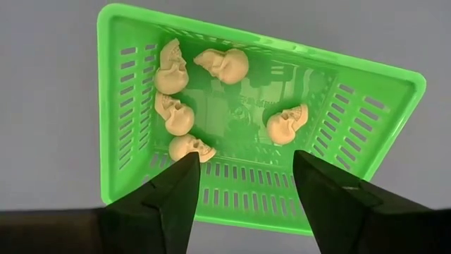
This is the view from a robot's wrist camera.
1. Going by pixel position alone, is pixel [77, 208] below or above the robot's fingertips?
below
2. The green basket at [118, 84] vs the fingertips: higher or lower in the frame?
higher
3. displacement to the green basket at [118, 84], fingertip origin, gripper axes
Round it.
left 6 centimetres, up 4 centimetres, forward 2 centimetres
